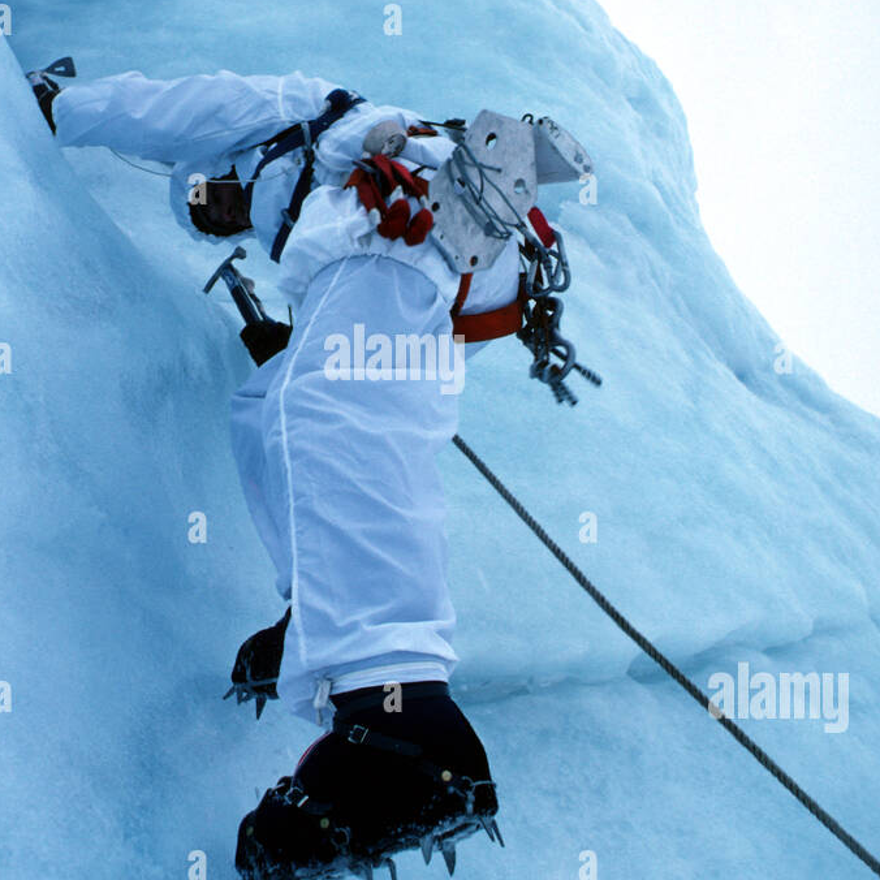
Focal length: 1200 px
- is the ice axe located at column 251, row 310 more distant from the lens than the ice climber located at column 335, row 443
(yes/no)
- yes
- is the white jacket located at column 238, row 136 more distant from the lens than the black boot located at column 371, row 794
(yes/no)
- yes
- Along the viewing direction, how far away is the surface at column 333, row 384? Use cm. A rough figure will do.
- 151 centimetres
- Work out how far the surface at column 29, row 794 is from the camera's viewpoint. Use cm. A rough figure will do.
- 132 centimetres
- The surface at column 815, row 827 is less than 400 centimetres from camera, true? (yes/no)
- yes
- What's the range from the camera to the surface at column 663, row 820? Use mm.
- 1958 millimetres
